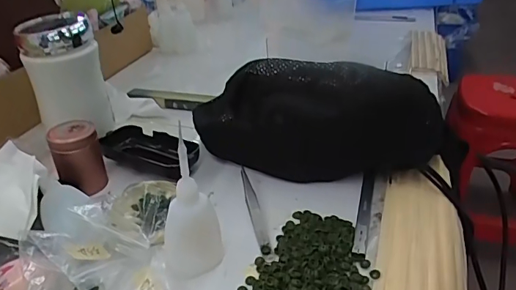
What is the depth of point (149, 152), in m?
0.476
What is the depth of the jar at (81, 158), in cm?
44.1
